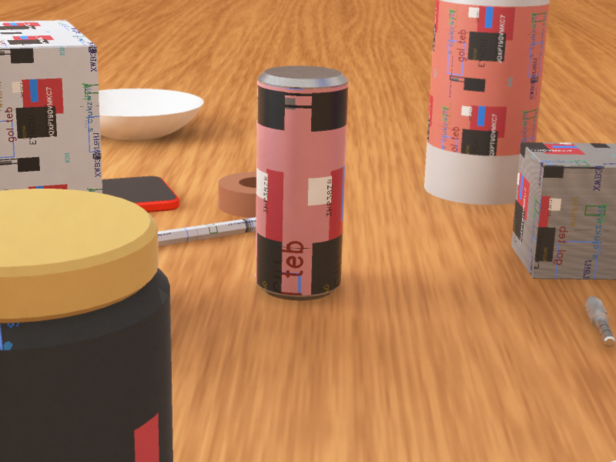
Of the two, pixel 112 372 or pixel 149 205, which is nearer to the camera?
pixel 112 372

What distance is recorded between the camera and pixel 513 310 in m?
0.623

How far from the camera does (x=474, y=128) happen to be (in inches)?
32.01

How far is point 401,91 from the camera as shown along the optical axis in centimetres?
128.5

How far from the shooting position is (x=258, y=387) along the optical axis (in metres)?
0.520

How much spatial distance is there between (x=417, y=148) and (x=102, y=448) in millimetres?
758

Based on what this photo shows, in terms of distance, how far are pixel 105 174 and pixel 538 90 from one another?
364 mm

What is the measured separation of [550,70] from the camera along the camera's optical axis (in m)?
1.462

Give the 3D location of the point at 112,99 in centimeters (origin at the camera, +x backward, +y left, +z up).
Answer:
(-107.7, 20.1, 13.5)

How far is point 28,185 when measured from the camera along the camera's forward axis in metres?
0.511

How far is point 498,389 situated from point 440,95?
1.162ft

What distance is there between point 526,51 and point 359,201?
0.565 feet

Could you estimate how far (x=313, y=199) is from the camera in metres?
0.607

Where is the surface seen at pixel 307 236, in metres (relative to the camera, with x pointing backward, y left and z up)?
(-0.613, 0.000, -0.003)

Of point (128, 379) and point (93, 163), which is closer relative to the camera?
point (128, 379)

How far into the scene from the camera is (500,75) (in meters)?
0.798

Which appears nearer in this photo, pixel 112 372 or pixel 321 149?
pixel 112 372
